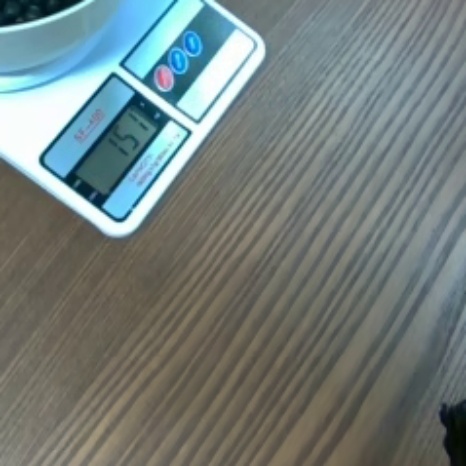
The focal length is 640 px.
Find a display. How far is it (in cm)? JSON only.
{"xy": [106, 166], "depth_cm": 33.5}
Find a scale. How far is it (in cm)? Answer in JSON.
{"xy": [100, 121], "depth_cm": 34.0}
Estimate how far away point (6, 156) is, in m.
0.330
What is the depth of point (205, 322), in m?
0.334
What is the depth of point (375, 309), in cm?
34.7
